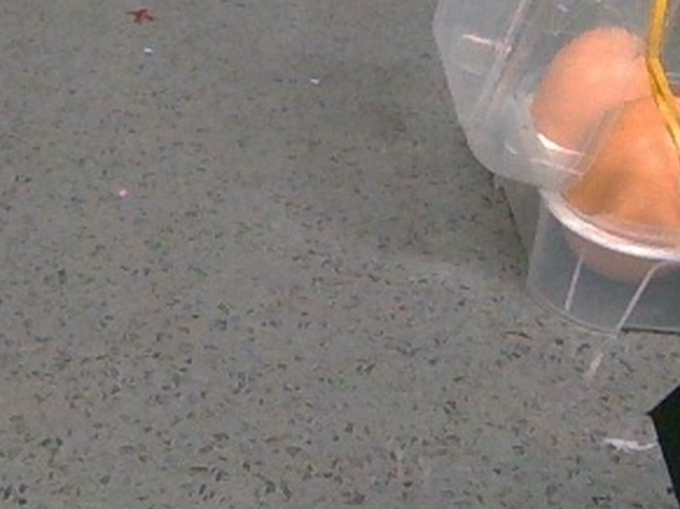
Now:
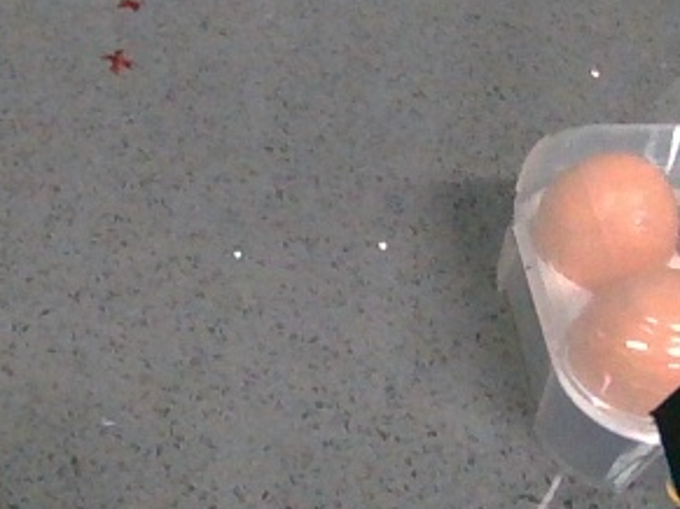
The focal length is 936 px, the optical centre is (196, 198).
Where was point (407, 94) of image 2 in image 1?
[414, 55]
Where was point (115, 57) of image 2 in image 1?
[139, 13]
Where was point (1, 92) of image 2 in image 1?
[29, 28]
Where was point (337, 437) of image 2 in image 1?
[327, 275]
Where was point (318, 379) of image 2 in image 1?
[312, 233]
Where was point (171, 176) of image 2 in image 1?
[183, 91]
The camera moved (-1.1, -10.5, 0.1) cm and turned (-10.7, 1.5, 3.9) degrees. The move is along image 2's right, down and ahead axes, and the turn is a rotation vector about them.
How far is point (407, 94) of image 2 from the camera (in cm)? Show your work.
In image 1: (414, 55)
Lens distortion: small
Corrected for the turn = (414, 55) rotated by (10.7, -1.5, -3.9) degrees = (382, -145)
Disparity in y = -145 - 94 = -239 px
Pixels from centre = -145 - 198 = -343 px
Depth = (focal length * move down - pixels from centre * move ahead) / disparity = (936 * (-10.5) - (-343) * 0.1) / (-239) = (-9828 - (-34.3)) / (-239) = -9793.7 / (-239) = 41.0 cm
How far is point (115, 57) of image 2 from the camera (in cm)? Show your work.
In image 1: (139, 13)
Lens distortion: small
Corrected for the turn = (139, 13) rotated by (10.7, -1.5, -3.9) degrees = (91, -173)
Disparity in y = -173 - 57 = -230 px
Pixels from centre = -173 - 198 = -371 px
Depth = (focal length * move down - pixels from centre * move ahead) / disparity = (936 * (-10.5) - (-371) * 0.1) / (-230) = (-9828 - (-37.1)) / (-230) = -9790.9 / (-230) = 42.6 cm
